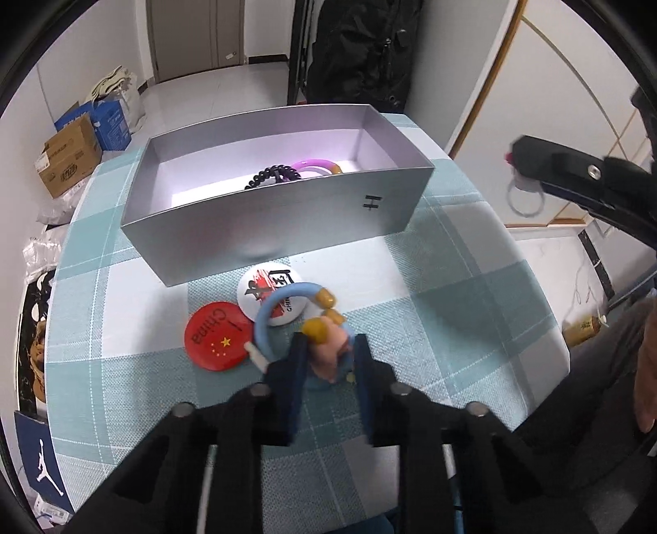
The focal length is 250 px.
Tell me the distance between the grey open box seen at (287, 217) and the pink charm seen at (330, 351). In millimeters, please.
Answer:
73 mm.
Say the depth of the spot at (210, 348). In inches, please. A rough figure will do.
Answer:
5 in.
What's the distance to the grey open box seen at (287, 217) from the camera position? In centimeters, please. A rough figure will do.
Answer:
13 cm.
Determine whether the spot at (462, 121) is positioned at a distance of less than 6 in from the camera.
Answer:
Nope.
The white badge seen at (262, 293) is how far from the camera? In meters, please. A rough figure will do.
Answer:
0.14 m.
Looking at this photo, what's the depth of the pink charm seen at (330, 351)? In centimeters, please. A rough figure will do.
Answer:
11 cm.
